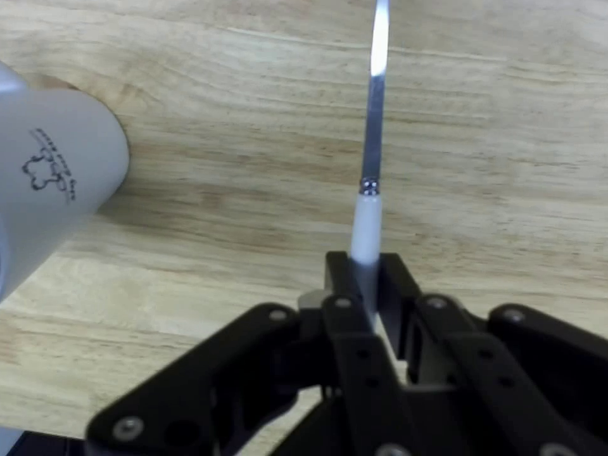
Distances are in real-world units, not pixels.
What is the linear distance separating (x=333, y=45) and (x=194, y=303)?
0.607ft

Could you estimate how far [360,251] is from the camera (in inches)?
6.40

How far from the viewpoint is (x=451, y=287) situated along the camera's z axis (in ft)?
0.968

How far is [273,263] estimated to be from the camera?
297 mm

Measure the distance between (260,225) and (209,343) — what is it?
7.10 inches

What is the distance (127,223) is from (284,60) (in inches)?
5.54

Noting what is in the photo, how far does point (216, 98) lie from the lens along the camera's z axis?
0.840 ft

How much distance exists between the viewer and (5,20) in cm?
24.5

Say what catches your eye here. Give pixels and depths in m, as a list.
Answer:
- spoon (373, 130): 0.152 m
- mug (52, 140): 0.194 m

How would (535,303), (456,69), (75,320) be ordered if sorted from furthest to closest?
(75,320) → (535,303) → (456,69)

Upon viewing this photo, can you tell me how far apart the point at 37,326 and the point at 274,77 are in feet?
0.814

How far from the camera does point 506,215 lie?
274 millimetres

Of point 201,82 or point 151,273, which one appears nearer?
point 201,82

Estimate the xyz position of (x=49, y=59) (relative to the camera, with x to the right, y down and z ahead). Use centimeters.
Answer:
(-14.2, -9.4, 25.2)

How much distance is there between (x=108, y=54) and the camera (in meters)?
0.249

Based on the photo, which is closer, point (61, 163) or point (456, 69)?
point (61, 163)

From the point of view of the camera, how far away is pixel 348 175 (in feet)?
0.884

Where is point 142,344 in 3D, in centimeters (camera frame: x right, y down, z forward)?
(-11.7, 8.4, 33.1)
